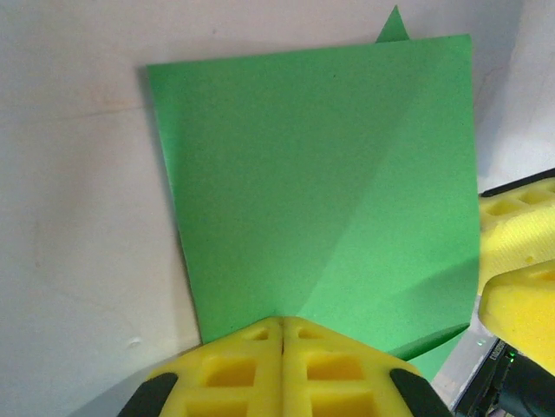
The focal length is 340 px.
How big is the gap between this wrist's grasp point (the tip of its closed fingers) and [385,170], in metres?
0.054

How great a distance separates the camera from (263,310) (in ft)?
0.276

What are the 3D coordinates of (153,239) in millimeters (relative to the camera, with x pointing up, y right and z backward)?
(-6, -23, -62)

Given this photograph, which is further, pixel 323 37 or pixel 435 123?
pixel 435 123

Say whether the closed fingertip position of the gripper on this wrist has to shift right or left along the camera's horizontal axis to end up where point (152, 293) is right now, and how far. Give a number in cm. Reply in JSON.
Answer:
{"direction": "left", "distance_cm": 2.6}

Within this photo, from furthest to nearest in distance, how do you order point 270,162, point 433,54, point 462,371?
point 462,371
point 433,54
point 270,162

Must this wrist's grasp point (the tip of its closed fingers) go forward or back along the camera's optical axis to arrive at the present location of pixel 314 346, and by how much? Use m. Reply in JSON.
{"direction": "back", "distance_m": 0.020}

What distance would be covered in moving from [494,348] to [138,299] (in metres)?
0.429

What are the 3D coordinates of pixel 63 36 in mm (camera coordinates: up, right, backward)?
(23, -29, -45)

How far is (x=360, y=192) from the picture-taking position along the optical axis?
93 mm

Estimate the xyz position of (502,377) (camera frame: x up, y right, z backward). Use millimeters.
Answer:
(-177, 235, -353)

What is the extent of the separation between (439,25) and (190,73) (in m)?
0.095

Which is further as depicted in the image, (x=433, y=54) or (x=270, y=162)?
(x=433, y=54)

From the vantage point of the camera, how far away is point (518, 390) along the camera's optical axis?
345 millimetres

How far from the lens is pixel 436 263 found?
0.367 feet

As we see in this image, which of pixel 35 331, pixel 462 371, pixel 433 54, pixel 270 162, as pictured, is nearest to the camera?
pixel 35 331

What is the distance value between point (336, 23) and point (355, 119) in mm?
23

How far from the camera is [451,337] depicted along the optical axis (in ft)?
0.411

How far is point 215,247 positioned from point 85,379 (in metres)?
0.033

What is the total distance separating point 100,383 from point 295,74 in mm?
72

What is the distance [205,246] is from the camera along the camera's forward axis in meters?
0.069

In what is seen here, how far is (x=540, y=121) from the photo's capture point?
244 millimetres

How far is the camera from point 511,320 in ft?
0.289

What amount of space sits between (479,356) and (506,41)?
30.2cm

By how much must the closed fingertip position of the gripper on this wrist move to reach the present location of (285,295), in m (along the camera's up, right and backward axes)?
(0.013, 0.000, 0.007)

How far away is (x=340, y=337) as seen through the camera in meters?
0.077
